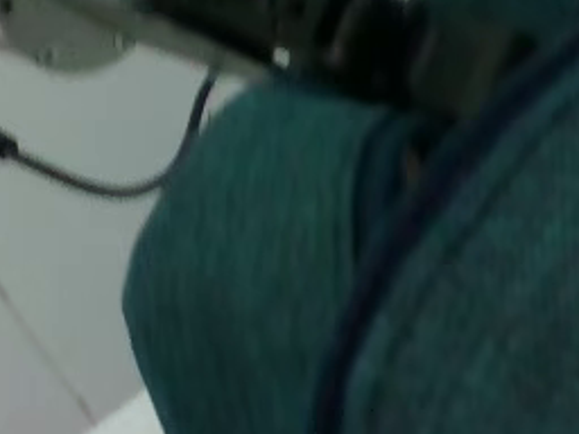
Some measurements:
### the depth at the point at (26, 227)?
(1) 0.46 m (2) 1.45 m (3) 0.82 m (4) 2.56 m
(2) 1.45 m

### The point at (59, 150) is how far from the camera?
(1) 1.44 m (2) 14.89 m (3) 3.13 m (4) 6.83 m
(1) 1.44 m

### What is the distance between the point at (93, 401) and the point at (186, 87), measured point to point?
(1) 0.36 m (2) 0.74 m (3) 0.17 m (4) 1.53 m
(1) 0.36 m

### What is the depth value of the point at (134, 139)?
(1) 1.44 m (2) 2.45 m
(1) 1.44 m

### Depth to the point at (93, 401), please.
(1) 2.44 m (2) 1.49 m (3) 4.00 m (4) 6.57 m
(2) 1.49 m

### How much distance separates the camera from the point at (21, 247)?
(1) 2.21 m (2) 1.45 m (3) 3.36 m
(2) 1.45 m

